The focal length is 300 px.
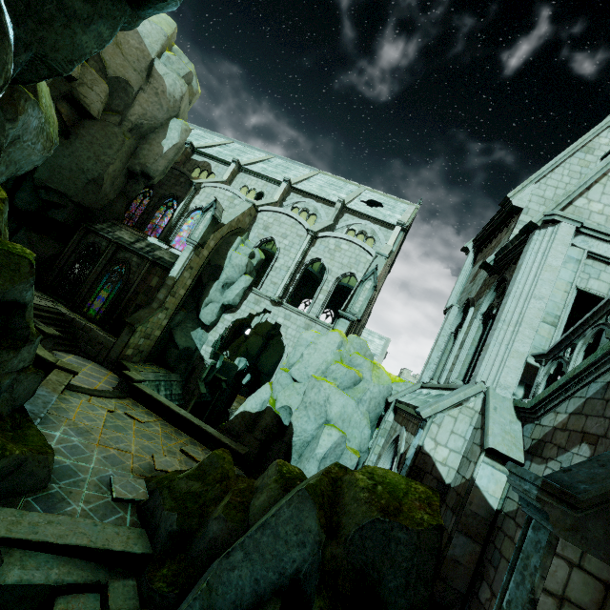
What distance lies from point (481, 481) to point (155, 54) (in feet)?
108

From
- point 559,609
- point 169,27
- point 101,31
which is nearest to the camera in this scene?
point 559,609

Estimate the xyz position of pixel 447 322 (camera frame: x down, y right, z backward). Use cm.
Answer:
(88, 714, -1529)

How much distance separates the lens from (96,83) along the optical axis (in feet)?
67.2

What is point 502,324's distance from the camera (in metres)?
8.45

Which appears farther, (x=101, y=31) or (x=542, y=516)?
(x=101, y=31)

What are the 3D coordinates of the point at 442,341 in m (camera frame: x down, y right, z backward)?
(1.82, 6.82, -15.10)

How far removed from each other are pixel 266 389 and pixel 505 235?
45.5 feet

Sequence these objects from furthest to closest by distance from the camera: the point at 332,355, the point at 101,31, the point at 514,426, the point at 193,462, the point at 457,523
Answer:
1. the point at 332,355
2. the point at 193,462
3. the point at 514,426
4. the point at 457,523
5. the point at 101,31

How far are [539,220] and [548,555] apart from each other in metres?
8.83

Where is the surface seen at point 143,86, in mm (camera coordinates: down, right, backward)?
(-16551, -12224, -23078)

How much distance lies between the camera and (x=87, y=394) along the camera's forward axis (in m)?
14.0

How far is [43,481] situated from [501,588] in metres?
9.82

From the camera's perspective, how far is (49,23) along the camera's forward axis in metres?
4.69

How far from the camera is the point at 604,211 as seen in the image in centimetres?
888

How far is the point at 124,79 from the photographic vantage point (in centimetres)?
2230

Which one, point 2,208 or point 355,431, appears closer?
point 2,208

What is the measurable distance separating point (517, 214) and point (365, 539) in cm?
1361

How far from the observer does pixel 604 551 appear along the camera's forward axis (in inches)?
116

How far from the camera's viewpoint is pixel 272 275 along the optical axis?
2478 cm

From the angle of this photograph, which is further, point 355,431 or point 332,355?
point 332,355

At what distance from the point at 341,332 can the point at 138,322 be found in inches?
498

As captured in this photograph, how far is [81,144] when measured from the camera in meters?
21.2
